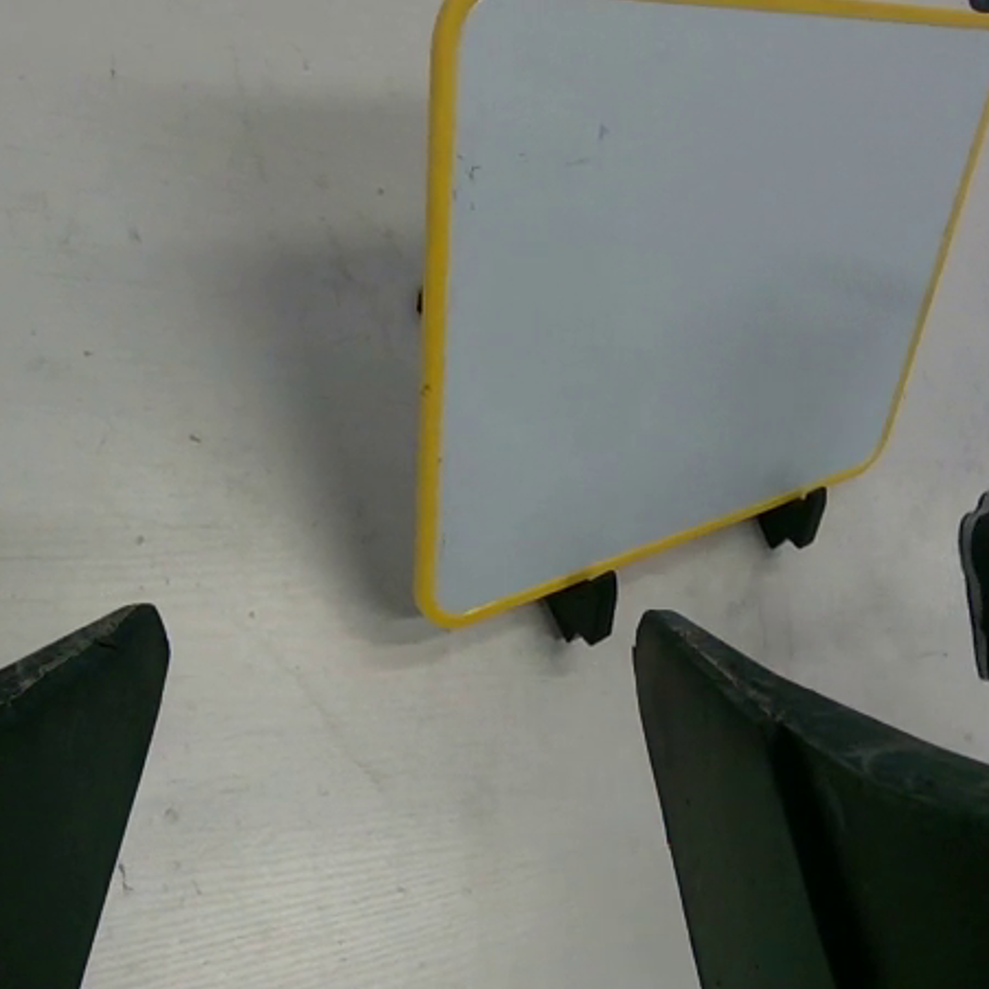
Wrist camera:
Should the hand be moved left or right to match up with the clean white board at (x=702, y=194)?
Right

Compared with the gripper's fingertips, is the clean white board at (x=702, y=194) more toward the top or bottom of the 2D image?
Top

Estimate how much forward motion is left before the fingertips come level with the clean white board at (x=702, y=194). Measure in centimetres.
About 19.9cm

